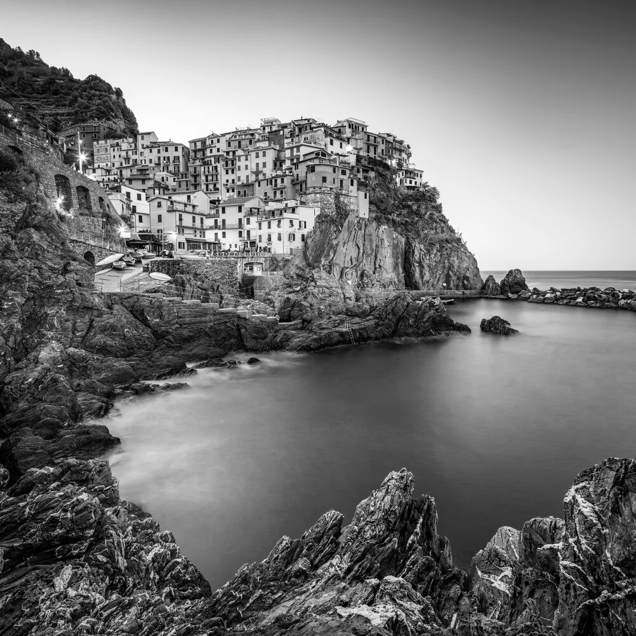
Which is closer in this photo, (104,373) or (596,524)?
(596,524)

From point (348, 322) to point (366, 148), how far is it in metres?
49.0

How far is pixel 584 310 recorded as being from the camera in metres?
63.7

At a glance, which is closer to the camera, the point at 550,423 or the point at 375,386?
the point at 550,423

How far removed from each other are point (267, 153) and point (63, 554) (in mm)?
67091

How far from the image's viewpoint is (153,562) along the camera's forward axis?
26.7 ft

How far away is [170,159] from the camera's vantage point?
75.9 m

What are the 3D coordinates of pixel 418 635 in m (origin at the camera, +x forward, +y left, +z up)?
(5.49, -1.37, -4.32)

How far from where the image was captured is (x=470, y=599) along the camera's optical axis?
6.92 meters

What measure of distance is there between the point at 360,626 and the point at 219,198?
222ft

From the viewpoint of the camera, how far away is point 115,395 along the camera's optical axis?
19.3 meters

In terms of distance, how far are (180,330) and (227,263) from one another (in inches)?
692

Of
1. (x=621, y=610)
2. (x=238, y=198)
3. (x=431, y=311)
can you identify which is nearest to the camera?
(x=621, y=610)

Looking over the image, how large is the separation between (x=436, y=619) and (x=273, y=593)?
276 centimetres

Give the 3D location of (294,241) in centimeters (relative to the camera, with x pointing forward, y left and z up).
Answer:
(5162, 305, 971)

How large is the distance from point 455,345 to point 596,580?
33.6 meters

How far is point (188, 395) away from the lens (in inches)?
834

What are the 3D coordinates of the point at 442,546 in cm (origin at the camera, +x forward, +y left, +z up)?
(897, -277, -506)

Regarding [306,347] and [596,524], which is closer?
[596,524]

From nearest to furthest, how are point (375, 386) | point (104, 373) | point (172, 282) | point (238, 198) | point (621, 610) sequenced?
point (621, 610) < point (104, 373) < point (375, 386) < point (172, 282) < point (238, 198)

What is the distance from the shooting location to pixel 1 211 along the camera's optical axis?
2291 centimetres

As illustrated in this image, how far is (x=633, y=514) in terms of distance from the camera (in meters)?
5.57

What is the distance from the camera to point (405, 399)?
78.3 ft
